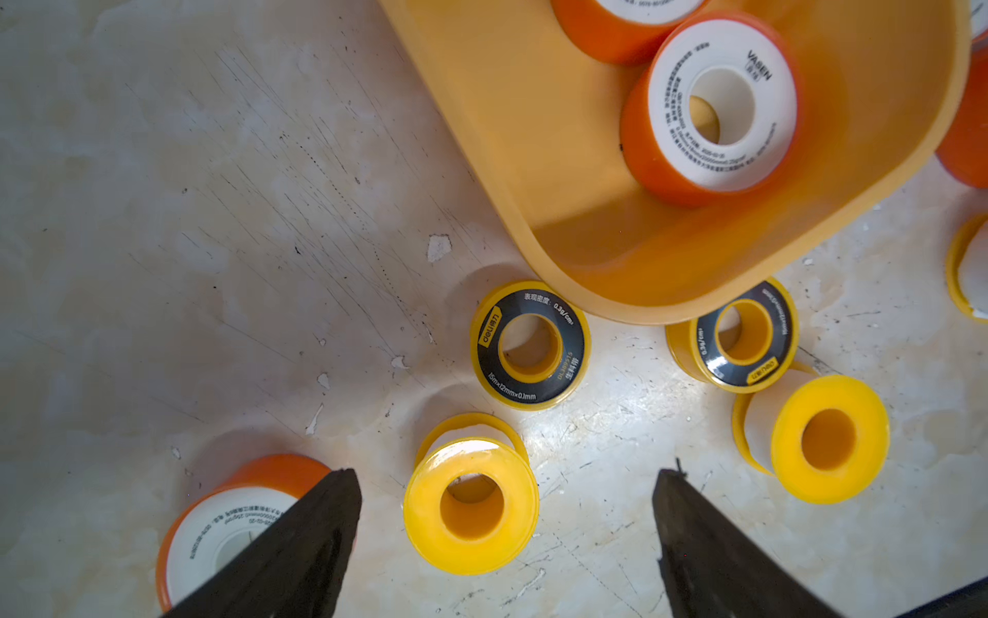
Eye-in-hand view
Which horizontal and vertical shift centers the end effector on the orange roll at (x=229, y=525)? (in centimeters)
left: 11, down: 5
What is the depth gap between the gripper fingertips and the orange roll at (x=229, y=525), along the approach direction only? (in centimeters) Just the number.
2
